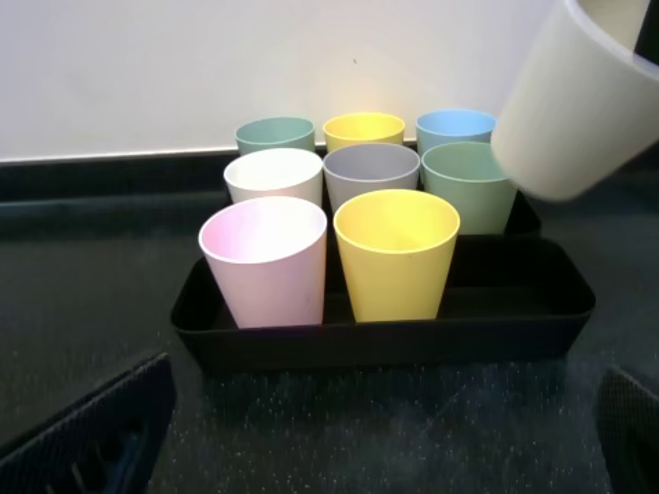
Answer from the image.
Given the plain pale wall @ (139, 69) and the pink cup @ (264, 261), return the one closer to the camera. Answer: pink cup
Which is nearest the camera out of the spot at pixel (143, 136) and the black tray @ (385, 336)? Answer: black tray @ (385, 336)
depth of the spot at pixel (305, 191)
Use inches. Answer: 13.2
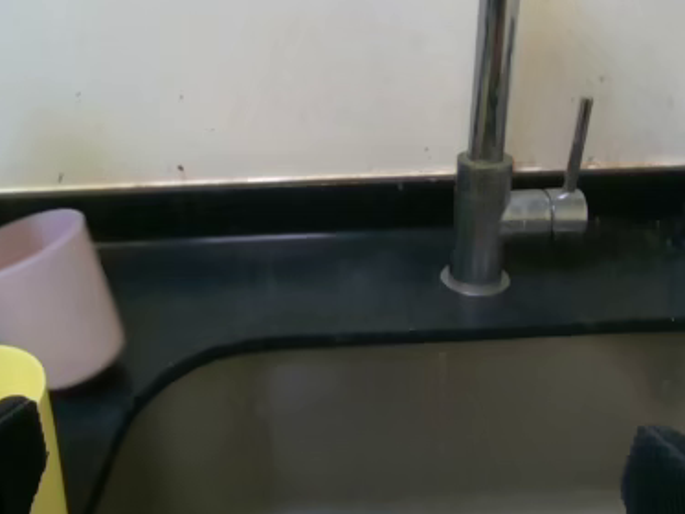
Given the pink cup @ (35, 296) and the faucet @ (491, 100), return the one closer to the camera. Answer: pink cup
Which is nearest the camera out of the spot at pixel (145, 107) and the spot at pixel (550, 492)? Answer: spot at pixel (550, 492)
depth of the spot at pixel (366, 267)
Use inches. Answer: 17.3
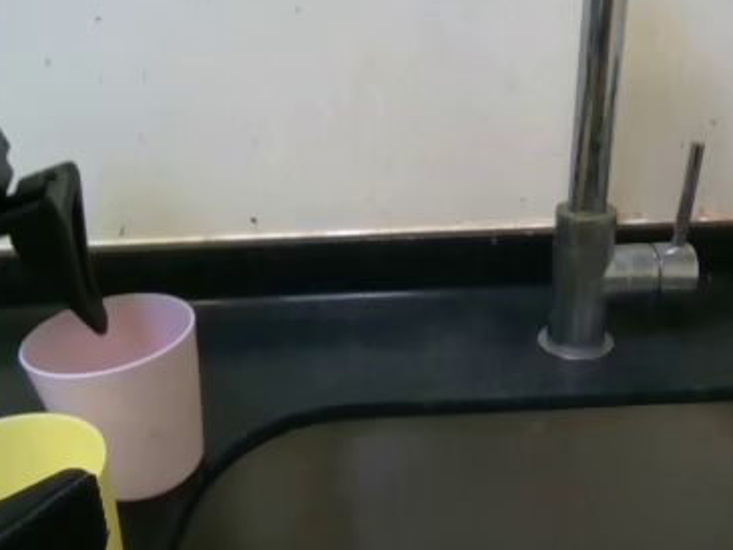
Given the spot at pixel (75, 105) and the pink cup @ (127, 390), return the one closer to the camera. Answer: pink cup @ (127, 390)
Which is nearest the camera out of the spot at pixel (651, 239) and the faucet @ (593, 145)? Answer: faucet @ (593, 145)
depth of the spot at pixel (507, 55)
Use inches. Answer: 16.9
